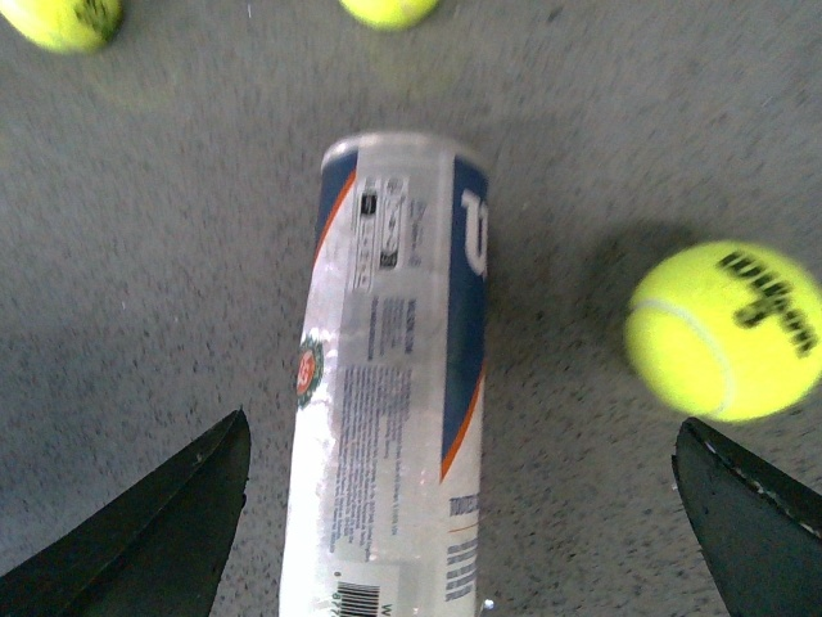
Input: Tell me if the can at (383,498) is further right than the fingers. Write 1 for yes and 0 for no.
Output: 0
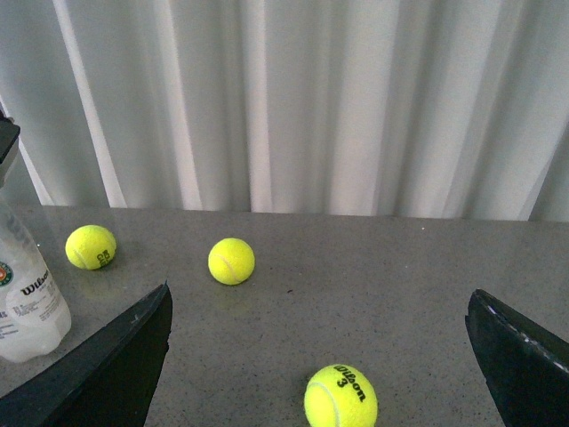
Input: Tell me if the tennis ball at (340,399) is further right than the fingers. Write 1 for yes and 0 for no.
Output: 1
